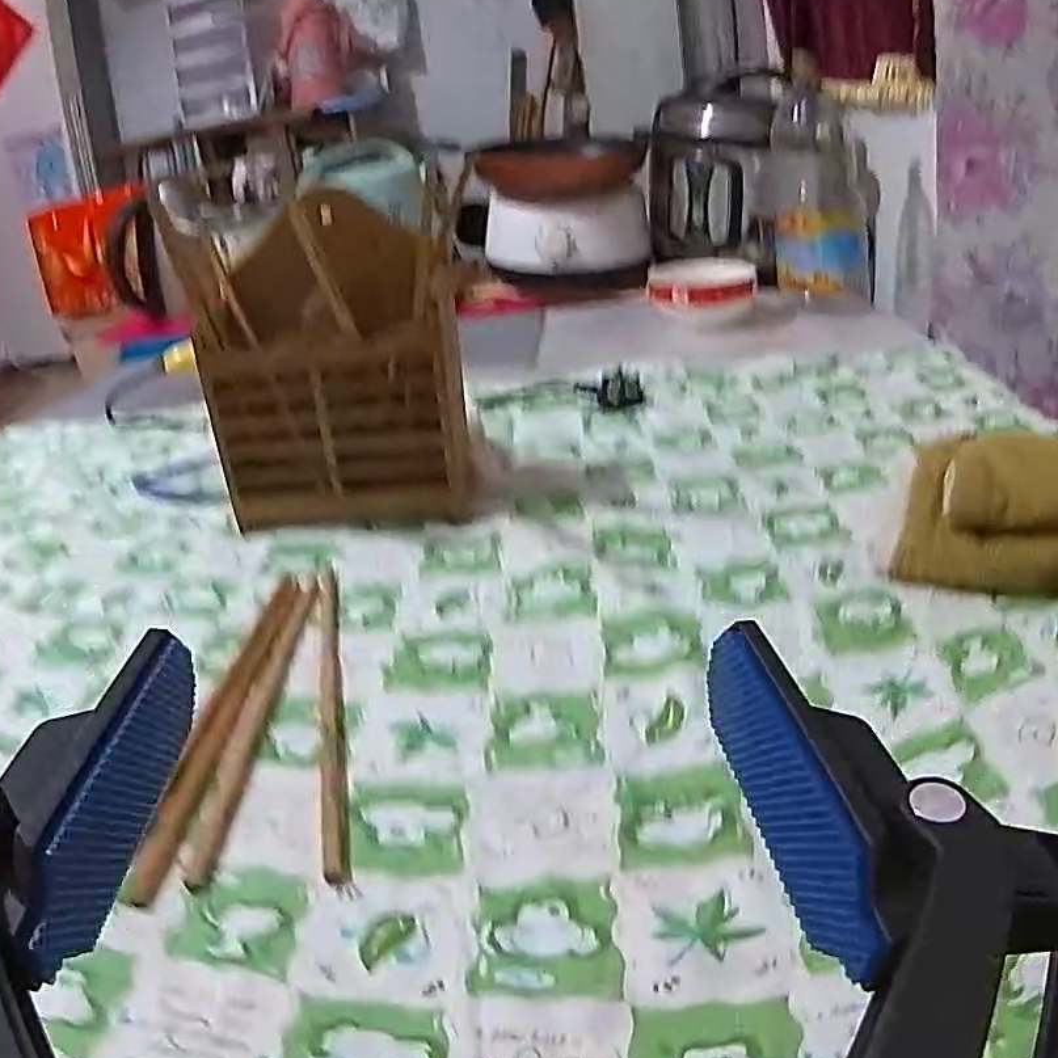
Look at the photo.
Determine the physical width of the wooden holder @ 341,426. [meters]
0.153 m or so.
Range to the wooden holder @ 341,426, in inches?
It's roughly 18.1 in from the lens.
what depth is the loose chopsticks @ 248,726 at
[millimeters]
The depth is 306 mm.
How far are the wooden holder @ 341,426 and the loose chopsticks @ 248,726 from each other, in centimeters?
About 19.7 cm.
